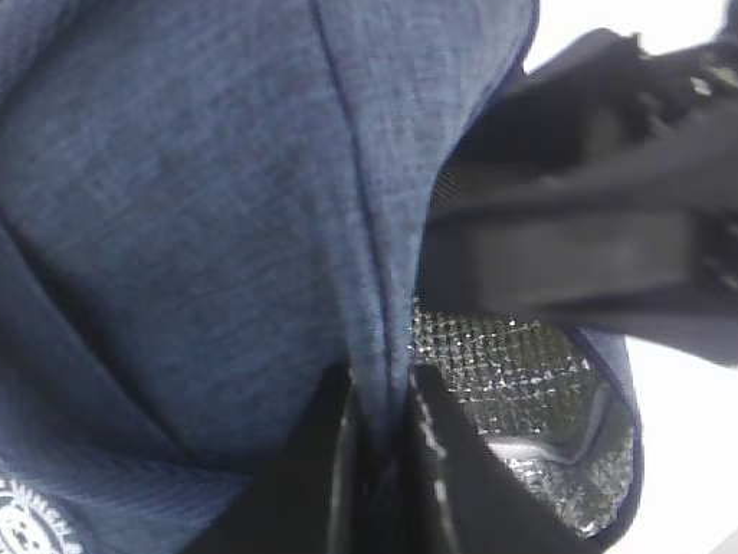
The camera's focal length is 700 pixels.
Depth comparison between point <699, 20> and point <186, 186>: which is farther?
point <699, 20>

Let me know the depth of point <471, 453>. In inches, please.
3.5 inches

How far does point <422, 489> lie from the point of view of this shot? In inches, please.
3.3 inches

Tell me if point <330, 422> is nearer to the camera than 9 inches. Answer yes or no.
yes

